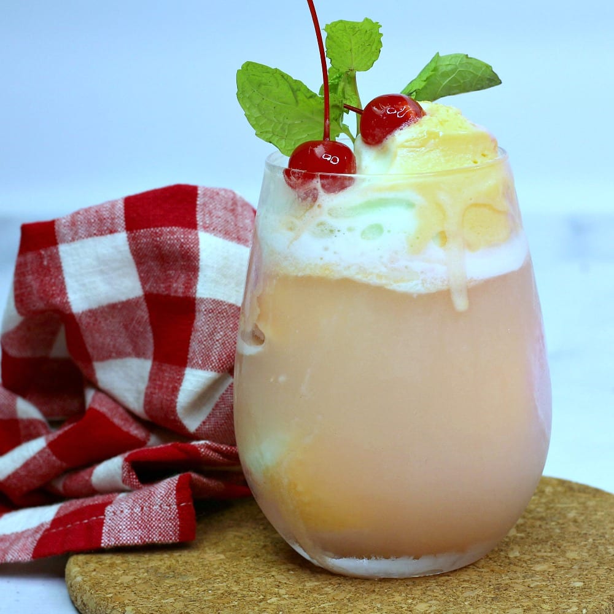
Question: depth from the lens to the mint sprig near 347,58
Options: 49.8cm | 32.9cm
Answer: 49.8cm

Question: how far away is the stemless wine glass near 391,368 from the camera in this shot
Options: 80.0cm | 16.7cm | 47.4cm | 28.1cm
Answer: 47.4cm

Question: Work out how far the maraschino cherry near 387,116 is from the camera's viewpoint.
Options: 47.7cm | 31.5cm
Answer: 47.7cm

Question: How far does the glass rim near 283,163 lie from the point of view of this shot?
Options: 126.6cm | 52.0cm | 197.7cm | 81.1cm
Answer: 52.0cm

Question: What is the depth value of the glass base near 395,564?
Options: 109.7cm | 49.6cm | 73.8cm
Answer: 49.6cm

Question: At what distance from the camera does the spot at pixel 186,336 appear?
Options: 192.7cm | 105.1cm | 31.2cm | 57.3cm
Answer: 57.3cm

